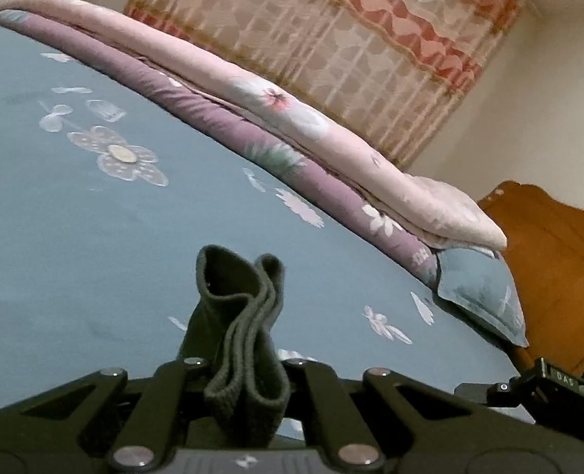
The point at x=311, y=50 — depth in centimeters?
approx. 231 cm
The point at x=533, y=60 — depth in centimeters?
approx. 216 cm
How far from the camera would you say the point at x=327, y=86 is in centimeters?
approx. 242 cm
Estimate depth: the point at x=389, y=223. In centimeters, please.
approx. 112 cm
Next, the distance between the point at x=327, y=86 and the point at x=178, y=12. In centimeters, please.
approx. 112 cm
I'd like the distance from the camera to the point at x=178, y=12. In centimeters, please.
approx. 213 cm
